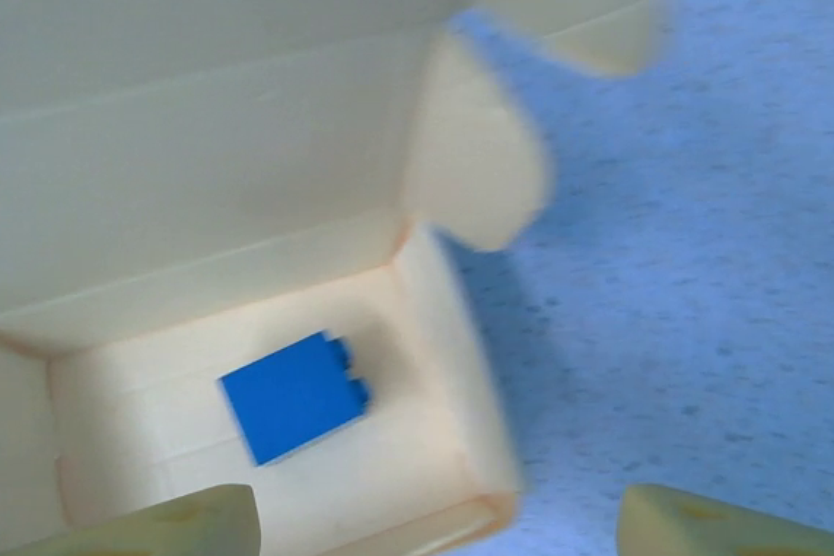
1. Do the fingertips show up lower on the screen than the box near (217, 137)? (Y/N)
Y.
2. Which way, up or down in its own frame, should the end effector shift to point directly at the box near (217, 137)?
Move the gripper up.
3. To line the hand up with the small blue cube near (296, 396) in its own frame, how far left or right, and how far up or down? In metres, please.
You'd move 0.05 metres left and 0.04 metres down.
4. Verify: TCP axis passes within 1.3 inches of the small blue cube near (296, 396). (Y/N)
N
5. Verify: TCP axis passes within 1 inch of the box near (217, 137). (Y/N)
N
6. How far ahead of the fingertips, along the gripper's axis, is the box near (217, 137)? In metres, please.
0.06 metres forward.
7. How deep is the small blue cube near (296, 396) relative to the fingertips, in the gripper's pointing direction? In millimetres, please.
86 millimetres from the fingertips.
